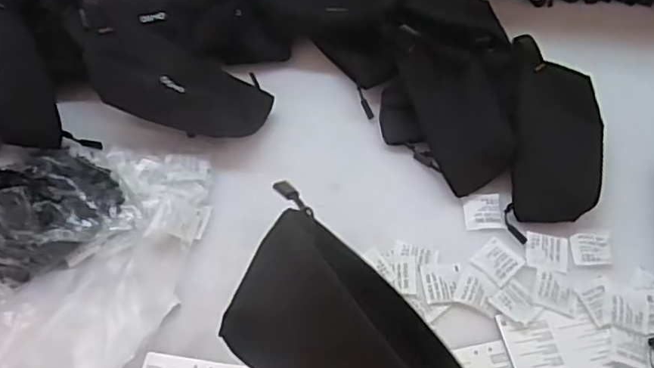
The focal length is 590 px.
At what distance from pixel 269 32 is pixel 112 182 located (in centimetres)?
27.2

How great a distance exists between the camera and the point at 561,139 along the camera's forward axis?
613 mm

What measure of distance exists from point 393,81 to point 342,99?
0.203ft

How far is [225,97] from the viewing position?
64.1 cm

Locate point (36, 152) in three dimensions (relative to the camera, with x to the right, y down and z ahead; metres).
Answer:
(-0.299, -0.033, 0.632)

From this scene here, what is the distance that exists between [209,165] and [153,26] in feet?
0.55

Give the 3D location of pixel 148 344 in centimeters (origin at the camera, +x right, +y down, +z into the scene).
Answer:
(-15.1, 13.7, 51.6)

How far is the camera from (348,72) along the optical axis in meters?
0.70

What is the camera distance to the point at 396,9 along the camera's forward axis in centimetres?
62.9

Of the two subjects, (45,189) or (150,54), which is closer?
(45,189)

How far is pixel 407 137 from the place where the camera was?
64.0 cm

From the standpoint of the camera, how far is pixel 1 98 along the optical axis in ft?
2.03

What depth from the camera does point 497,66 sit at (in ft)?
2.13

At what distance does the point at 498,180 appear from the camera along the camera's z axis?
2.024ft

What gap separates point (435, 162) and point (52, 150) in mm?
400

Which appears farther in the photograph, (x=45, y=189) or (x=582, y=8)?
(x=582, y=8)

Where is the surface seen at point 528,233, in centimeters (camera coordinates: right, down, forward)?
(20.3, 5.0, 58.4)

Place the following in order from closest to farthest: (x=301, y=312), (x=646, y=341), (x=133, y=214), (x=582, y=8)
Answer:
(x=301, y=312) → (x=646, y=341) → (x=133, y=214) → (x=582, y=8)

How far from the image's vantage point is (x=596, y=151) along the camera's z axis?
0.61 metres

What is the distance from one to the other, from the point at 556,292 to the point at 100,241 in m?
0.43

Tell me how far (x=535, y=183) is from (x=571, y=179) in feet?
0.12

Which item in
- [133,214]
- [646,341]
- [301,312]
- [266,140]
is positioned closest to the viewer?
[301,312]
